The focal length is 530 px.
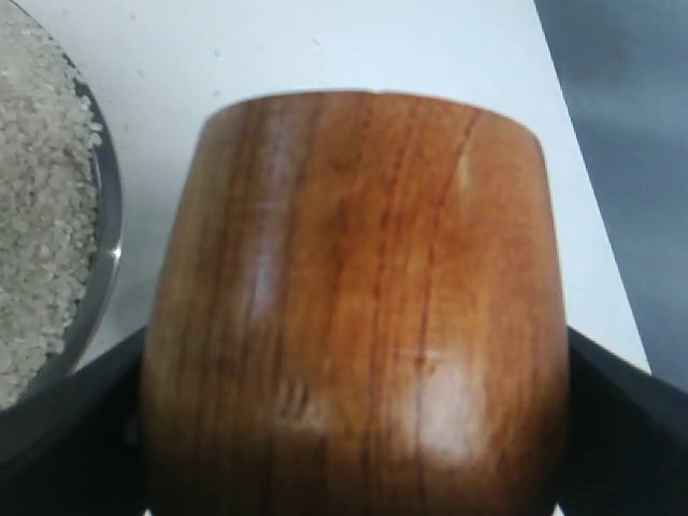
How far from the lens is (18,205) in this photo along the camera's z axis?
0.612 ft

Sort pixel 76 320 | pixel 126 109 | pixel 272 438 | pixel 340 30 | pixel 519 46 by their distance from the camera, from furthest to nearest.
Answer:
pixel 519 46 > pixel 340 30 > pixel 126 109 > pixel 76 320 > pixel 272 438

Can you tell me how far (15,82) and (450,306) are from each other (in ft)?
0.666

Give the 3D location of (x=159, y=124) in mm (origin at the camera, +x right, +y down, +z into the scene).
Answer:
(-89, -54, 258)

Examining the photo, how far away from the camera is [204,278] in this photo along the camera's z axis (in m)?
0.077

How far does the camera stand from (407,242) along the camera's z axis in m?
0.073

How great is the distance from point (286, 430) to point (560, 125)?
0.375m

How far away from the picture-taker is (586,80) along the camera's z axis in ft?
1.970

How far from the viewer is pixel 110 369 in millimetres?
88

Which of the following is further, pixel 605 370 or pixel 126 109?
pixel 126 109

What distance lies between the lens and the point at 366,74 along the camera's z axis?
325mm

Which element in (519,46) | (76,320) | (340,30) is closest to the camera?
(76,320)

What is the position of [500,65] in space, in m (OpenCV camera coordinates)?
(0.112, -0.123, 0.381)

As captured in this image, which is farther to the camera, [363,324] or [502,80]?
[502,80]

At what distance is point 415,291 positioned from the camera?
0.072 metres

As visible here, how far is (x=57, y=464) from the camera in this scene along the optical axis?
0.070 m

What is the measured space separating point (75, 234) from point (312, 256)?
152 mm

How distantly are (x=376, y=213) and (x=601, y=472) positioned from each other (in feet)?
0.183

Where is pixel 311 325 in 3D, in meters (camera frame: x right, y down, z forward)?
(-0.004, 0.012, 0.070)

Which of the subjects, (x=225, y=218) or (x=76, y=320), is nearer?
(x=225, y=218)

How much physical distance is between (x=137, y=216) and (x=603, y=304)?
0.289 meters

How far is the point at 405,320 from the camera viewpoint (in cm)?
7.0

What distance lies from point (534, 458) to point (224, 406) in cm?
4.5
